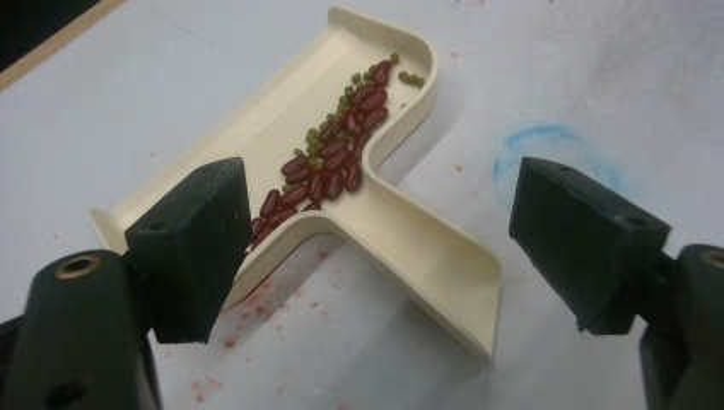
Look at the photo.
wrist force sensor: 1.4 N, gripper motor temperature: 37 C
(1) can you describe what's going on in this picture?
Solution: a cream, roughly t-shaped tray with raised edges holds a bunch of shiny dark red beans and smaller green bits. two dark gripper fingers come in from the left and right sides. the pale surface underneath has reddish marks and a faint blue smudge.
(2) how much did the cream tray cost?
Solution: i can't tell what it cost from a photo.
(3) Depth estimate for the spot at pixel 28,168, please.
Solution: Roughly 0.244 m.
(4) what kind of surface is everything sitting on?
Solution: it's a pale, whitish surface with some red specks and a blue mark on it.
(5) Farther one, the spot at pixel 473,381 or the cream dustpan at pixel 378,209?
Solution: Looks like the cream dustpan at pixel 378,209.
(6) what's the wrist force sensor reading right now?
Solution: the wrist force sensor reads 1.4 N.
